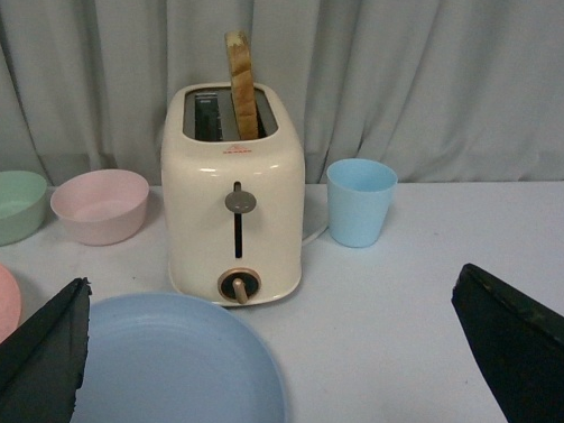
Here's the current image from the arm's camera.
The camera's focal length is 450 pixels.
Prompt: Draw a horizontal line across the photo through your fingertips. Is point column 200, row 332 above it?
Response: No.

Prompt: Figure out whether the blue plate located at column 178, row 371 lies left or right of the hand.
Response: Left.

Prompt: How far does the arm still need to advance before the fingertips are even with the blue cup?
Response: 12.8 inches.

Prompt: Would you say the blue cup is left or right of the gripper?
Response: Right.

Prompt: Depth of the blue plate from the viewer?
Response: 14.7 inches.

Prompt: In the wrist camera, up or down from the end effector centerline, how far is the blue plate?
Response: Down by 10.1 inches.

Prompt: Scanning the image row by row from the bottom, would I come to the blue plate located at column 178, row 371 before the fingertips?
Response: Yes.

